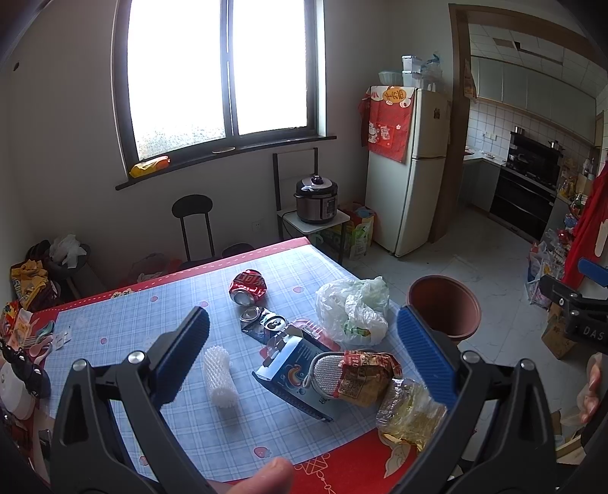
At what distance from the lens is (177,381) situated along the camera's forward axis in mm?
73

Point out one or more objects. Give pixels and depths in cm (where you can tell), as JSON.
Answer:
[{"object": "crushed red can", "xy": [248, 292], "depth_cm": 56.6}, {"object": "black chair", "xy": [192, 205], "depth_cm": 118.6}, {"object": "blue carton", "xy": [300, 374], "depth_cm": 36.7}, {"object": "flattened can", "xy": [266, 322], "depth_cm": 52.2}, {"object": "rice cooker", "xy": [316, 198], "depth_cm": 141.1}, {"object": "clear yellowish wrapper", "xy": [412, 412]}]

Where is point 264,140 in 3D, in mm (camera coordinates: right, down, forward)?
(-286, -747, 1550)

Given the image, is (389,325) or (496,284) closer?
(389,325)

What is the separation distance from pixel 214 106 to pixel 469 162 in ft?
8.458

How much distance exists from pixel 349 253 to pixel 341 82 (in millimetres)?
1383

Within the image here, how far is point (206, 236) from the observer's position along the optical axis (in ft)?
4.969

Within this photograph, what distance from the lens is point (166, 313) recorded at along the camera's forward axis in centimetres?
55.9

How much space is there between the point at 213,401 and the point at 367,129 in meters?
1.929

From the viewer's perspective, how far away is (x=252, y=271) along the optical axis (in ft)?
2.062

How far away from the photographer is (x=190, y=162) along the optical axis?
1.205m

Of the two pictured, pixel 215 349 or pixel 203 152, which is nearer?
pixel 215 349

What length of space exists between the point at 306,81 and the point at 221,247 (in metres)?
1.431

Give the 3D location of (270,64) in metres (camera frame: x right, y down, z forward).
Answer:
(-0.240, -1.273, 1.293)

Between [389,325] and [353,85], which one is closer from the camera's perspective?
[389,325]

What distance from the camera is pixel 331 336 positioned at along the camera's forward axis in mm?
473

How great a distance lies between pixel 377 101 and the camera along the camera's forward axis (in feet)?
4.814

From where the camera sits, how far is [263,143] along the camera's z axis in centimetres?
145.8
